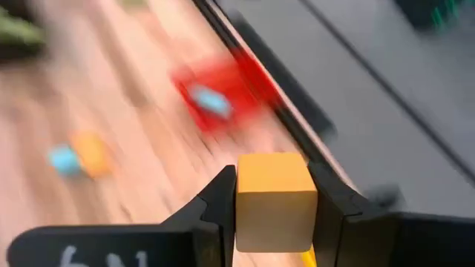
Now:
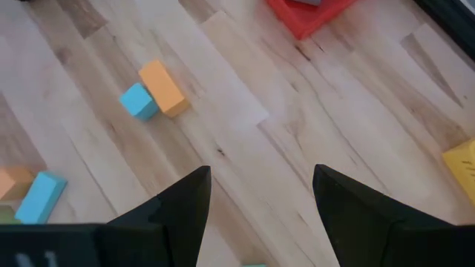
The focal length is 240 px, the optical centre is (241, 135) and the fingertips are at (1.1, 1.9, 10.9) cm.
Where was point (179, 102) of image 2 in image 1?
[100, 166]
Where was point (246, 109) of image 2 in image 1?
[153, 178]
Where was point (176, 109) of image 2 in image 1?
[96, 171]
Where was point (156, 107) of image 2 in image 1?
[79, 167]
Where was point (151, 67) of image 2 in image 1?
[85, 135]
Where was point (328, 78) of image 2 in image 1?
[217, 161]
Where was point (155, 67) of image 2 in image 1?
[88, 135]
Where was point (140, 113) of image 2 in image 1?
[63, 169]
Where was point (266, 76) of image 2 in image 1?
[175, 155]
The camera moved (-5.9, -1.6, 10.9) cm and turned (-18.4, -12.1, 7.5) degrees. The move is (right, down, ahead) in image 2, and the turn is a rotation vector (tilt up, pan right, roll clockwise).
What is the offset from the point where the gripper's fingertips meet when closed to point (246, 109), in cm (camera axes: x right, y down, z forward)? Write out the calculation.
In image 1: (153, 178)
Lens distortion: small
Corrected for the turn = (153, 178) rotated by (18.4, 12.1, -7.5) degrees = (209, 107)
Parallax in x = 209 - 246 = -37 px
Pixels from centre = 209 - 241 = -32 px
Depth = (focal length * move right - pixels from centre * move ahead) / parallax = (240 * (-5.9) - (-32) * 10.9) / (-37) = (-1416 - (-348.8)) / (-37) = -1067.2 / (-37) = 28.8 cm
Right of the camera = (x - centre x) * depth / focal length = (246 - 241) * 28.8 / 240 = 0.6 cm
Down from the camera = (y - centre y) * depth / focal length = (109 - 135) * 28.8 / 240 = -3.1 cm
From the fingertips = (right, down, depth) - fingertips = (0.6, -3.1, 28.8) - (1.1, 1.9, 10.9) = (-0.5, -5.0, 17.9) cm
If I closed now, would that point be between the fingertips? no
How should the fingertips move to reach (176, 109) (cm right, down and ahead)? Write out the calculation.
In image 1: (96, 171)
Lens distortion: small, but the parallax is too slight for a reliable depth
Depth by eye ~ 27.9 cm
Right of the camera = (x - centre x) * depth / focal length = (176 - 241) * 27.9 / 240 = -7.6 cm
Down from the camera = (y - centre y) * depth / focal length = (109 - 135) * 27.9 / 240 = -3.0 cm
From the fingertips = (right, down, depth) - fingertips = (-7.6, -3.0, 27.9) - (1.1, 1.9, 10.9) = (-8.7, -4.9, 17.0) cm
If I closed now, would that point be between the fingertips? no
